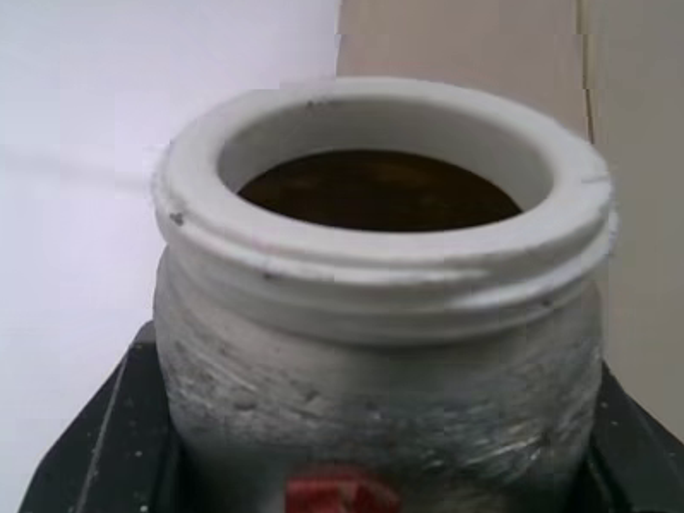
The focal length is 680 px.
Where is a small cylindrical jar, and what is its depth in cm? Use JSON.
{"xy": [422, 359], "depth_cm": 5.4}
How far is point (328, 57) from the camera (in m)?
0.81
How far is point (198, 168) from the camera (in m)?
0.06
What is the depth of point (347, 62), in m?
0.77
